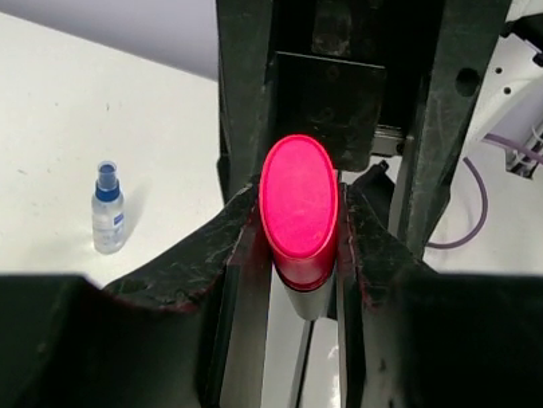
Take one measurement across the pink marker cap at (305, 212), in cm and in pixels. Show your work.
True size ≈ 1.7 cm
Opposite edges: (260, 212), (337, 212)
Apparent size = 337 - 260 = 77 px
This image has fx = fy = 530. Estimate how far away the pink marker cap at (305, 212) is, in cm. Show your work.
Depth = focal length × true size / apparent size = 530 × 1.7 / 77 = 11.7 cm
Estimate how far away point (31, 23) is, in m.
0.808
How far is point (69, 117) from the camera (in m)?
0.699
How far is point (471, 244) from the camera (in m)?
0.734
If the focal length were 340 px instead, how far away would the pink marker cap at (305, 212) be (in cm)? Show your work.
Depth = focal length × true size / apparent size = 340 × 1.7 / 77 = 7.5 cm
